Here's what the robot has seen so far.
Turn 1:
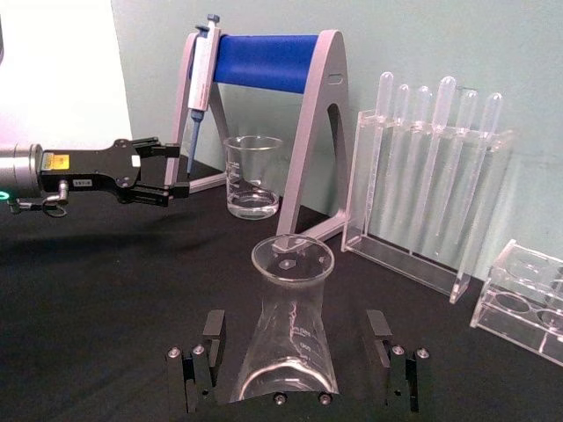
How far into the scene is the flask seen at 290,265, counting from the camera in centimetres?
20.5 centimetres
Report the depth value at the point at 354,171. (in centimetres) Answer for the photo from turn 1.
43.0 centimetres
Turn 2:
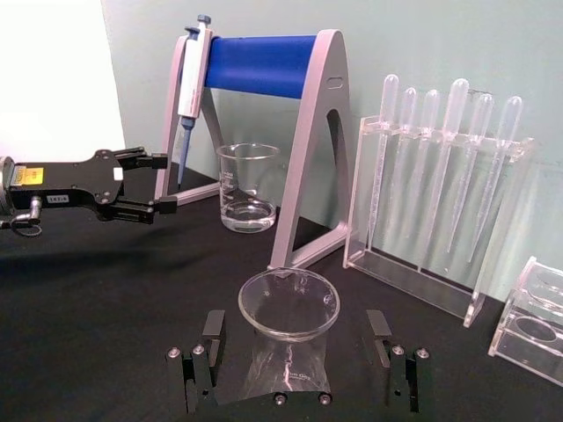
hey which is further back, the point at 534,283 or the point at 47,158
the point at 47,158
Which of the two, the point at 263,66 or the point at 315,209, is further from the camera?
the point at 315,209
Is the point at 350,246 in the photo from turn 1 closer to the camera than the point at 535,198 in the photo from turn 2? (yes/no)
no
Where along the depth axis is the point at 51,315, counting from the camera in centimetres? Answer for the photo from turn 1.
34.5 centimetres
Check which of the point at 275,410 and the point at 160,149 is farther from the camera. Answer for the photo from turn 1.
the point at 160,149
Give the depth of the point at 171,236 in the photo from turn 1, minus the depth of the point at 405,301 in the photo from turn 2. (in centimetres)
11.8 centimetres
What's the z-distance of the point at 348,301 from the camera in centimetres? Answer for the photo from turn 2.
37.8 centimetres
